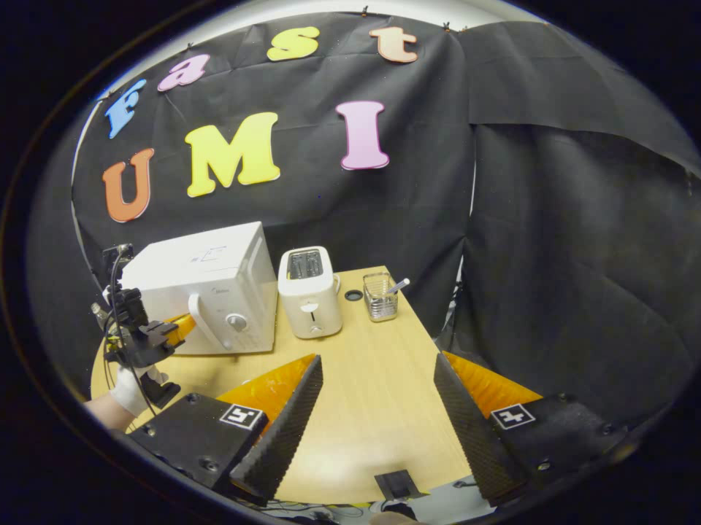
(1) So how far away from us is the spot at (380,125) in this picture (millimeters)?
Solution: 688 mm from the camera.
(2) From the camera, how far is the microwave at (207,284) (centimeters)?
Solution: Around 35.8 cm.
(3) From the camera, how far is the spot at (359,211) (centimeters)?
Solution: About 83.4 cm from the camera.
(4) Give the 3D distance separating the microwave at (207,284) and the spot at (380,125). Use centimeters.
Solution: Straight line: 76.2 cm.
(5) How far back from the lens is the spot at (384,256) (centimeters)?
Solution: I'd estimate 93.6 cm.
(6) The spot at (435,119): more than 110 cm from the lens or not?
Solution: no
